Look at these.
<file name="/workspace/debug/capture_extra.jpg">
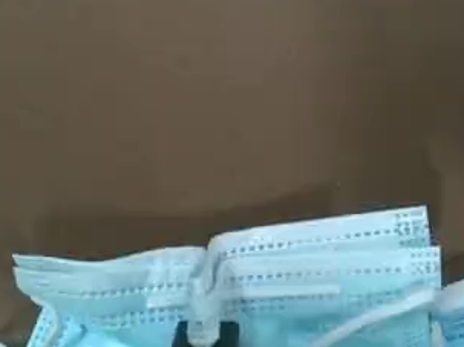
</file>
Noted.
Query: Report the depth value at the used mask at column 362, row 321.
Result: It's 17.2 cm away.
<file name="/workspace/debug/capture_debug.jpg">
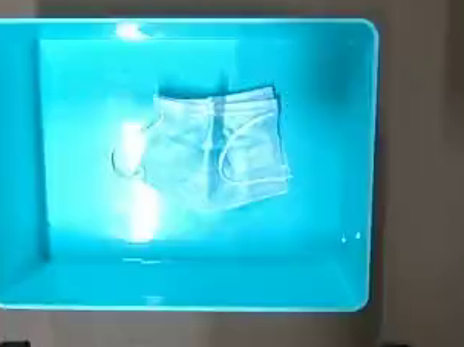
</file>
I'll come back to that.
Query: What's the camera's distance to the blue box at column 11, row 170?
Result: About 53.1 cm.
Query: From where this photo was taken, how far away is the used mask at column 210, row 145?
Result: Approximately 57.4 cm.
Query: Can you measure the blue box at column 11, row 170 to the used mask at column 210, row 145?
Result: ~18.2 cm
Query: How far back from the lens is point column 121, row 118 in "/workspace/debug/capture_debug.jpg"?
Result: 57.8 cm from the camera.
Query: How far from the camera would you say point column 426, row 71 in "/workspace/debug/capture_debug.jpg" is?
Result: Roughly 56.2 cm.
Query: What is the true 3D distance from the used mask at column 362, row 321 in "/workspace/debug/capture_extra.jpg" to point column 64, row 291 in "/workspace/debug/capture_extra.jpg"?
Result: They're about 8.4 cm apart.
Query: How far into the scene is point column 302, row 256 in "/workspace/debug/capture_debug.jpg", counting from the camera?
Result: I'd estimate 59.5 cm.
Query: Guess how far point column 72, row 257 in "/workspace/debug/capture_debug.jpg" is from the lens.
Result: I'd estimate 60.2 cm.
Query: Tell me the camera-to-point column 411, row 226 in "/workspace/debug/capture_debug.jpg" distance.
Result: Somewhere near 58.8 cm.
